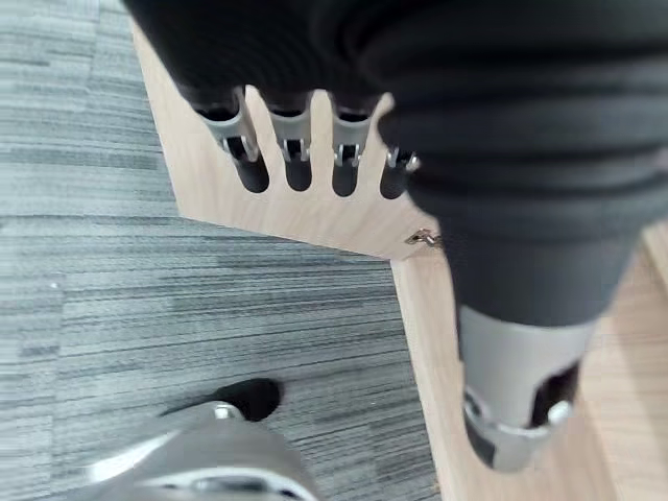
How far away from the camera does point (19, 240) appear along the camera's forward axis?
494 millimetres

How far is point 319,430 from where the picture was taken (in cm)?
53.9

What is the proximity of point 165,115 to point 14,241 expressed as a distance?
39.7 cm

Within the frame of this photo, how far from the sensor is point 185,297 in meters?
0.54

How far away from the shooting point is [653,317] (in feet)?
1.01

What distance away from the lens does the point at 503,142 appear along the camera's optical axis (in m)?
0.04

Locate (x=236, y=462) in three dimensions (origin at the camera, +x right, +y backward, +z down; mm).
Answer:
(-70, -210, 136)

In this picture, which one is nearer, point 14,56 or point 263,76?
point 263,76

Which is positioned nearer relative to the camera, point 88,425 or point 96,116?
point 88,425

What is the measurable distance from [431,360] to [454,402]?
8.0cm

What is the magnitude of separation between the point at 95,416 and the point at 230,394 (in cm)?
18.3

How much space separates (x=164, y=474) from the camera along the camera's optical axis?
0.19 metres

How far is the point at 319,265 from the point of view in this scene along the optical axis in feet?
2.12

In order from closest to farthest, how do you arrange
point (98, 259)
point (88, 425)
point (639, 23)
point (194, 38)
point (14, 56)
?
point (639, 23) → point (194, 38) → point (88, 425) → point (98, 259) → point (14, 56)

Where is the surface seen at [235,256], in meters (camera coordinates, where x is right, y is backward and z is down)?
(-0.202, -0.596, -0.005)

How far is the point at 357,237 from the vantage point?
554mm

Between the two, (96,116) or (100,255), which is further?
(96,116)

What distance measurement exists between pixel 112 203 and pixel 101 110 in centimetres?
20.7

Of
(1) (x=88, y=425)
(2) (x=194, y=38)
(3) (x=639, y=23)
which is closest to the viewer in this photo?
(3) (x=639, y=23)

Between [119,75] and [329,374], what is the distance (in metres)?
0.74

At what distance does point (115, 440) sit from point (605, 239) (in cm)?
60.2

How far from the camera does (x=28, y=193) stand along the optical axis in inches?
20.55

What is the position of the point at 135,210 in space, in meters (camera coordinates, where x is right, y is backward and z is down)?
(-0.371, -0.567, -0.087)
